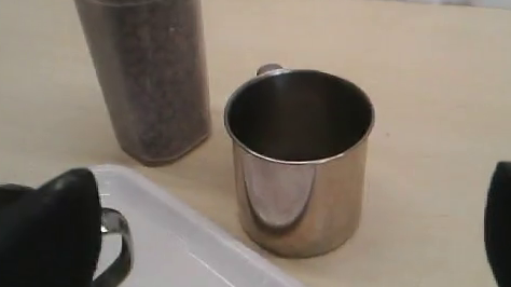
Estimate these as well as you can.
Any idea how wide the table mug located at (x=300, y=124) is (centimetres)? 7.2 centimeters
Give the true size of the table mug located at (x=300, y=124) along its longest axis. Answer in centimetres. 11.0 centimeters
